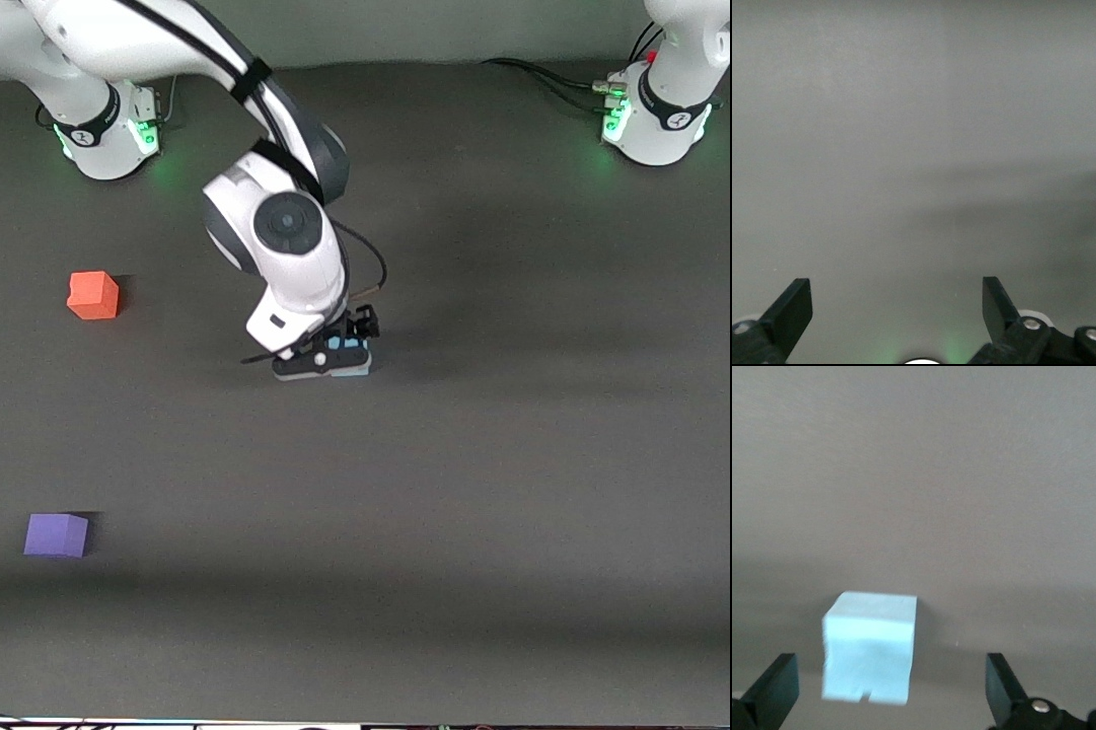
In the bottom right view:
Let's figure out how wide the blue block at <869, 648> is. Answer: 6.2cm.
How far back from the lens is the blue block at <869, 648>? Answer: 21.7cm.
